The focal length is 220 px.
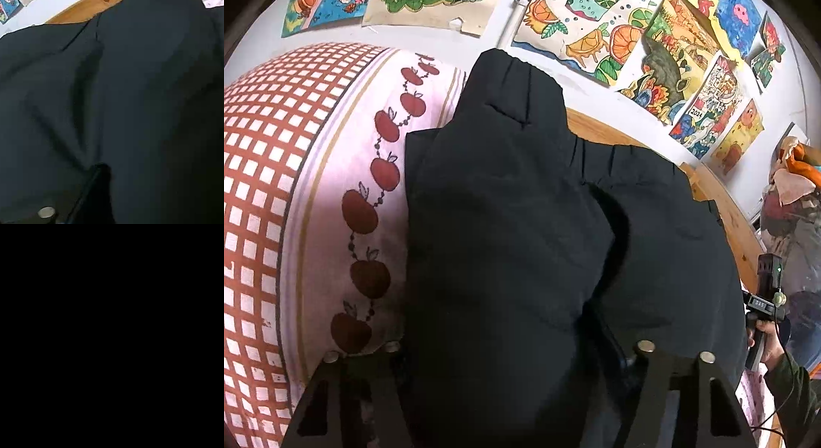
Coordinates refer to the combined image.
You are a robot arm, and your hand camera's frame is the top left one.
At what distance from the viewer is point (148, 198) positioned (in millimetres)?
77

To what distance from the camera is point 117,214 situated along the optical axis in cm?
8.3

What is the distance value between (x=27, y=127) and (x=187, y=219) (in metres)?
0.12

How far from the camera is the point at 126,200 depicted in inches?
3.24

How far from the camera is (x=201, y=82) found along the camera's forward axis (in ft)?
0.29

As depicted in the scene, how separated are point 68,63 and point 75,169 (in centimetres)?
7.6

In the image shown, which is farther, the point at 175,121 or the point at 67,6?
the point at 67,6

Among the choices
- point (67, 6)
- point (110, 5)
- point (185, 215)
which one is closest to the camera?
point (185, 215)

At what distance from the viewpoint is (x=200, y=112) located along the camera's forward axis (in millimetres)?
85

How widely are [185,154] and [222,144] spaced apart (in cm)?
1.6

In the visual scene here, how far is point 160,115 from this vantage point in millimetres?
89

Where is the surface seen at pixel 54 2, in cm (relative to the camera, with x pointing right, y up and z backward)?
(-21.0, 35.5, -64.3)

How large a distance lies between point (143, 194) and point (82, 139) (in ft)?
0.18

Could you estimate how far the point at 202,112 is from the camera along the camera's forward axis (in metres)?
0.09

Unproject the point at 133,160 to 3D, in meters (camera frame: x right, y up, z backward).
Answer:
(0.008, -0.020, -0.088)

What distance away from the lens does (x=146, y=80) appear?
0.333 ft

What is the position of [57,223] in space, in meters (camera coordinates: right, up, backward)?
(-0.022, -0.040, -0.071)

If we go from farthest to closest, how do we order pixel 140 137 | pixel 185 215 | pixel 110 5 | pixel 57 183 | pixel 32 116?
pixel 110 5, pixel 32 116, pixel 57 183, pixel 140 137, pixel 185 215

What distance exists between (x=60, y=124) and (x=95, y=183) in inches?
2.07

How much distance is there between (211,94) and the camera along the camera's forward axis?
0.09 m

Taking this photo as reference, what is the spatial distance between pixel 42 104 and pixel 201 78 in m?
0.10

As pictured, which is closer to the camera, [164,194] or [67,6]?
[164,194]
